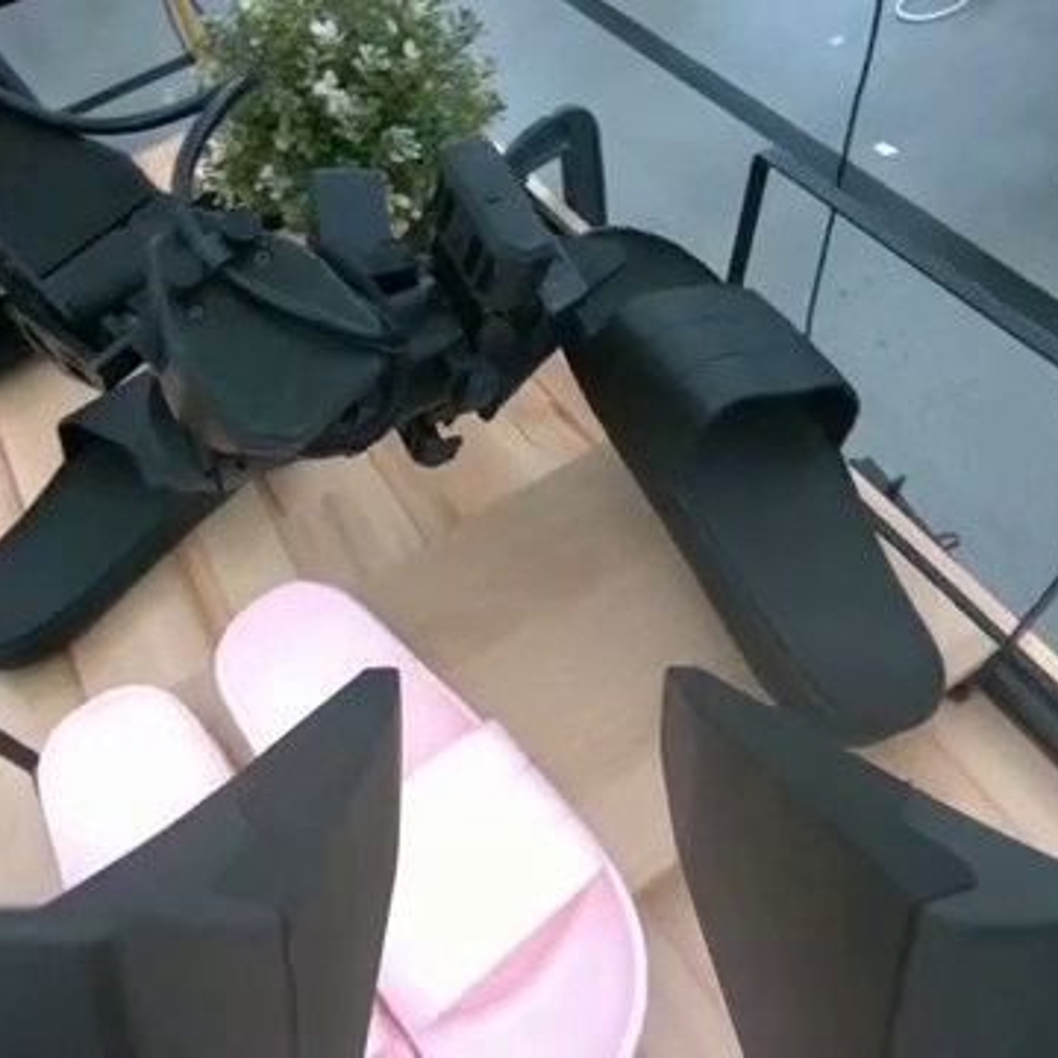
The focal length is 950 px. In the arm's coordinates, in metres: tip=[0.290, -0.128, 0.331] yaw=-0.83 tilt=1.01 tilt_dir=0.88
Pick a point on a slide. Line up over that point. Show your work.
Slide: at (756, 504)
Where the gripper would land: below the picture
Gap right in the picture ≈ 0.072 m
Gap up in the picture ≈ 0.206 m
Picture right, in the arm's axes = (cos(yaw), sin(yaw)) = (cos(-0.83), sin(-0.83)) = (0.675, -0.738)
Picture up, in the arm's axes = (-sin(yaw), cos(yaw)) = (0.738, 0.675)
Move = gap right × picture right + gap up × picture up = 0.072 × (0.675, -0.738) + 0.206 × (0.738, 0.675) = (0.201, 0.086) m
Target = tip + move = (0.290, -0.128) + (0.201, 0.086) = (0.491, -0.042) m
Distance to move = √(0.201² + 0.086²) = 0.219 m
Already lined up (within 0.02 m)? 0.219 ≥ 0.02, so no
